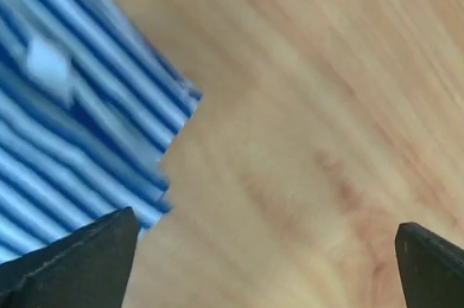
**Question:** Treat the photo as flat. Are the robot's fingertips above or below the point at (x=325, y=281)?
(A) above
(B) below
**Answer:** A

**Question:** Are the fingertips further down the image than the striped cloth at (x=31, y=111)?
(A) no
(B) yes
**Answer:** B

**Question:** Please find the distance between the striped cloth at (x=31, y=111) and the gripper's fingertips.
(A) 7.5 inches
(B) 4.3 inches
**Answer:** B

